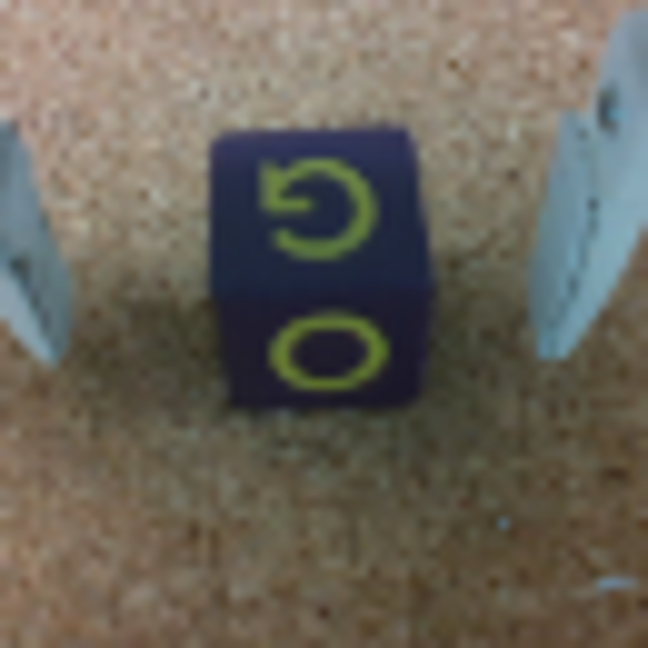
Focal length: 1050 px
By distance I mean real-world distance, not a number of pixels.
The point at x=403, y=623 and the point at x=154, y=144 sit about 11.7 centimetres from each other.
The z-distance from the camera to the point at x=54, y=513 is 17.7 centimetres.
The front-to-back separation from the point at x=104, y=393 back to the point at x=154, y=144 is 3.7 centimetres.
